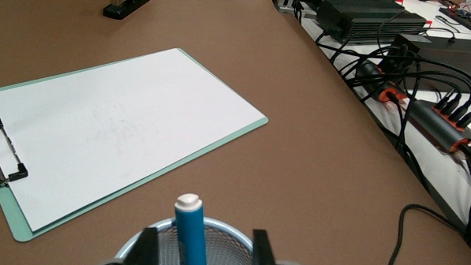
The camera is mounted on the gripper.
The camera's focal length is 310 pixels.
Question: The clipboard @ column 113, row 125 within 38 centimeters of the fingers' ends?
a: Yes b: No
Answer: a

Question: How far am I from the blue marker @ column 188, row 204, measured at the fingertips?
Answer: 2.5 centimeters.

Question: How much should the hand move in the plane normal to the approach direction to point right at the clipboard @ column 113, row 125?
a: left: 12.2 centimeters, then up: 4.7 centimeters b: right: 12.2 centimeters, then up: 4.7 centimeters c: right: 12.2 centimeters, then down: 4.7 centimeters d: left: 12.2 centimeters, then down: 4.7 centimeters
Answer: a

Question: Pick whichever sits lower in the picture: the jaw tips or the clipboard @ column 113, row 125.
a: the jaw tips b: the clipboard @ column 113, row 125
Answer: a

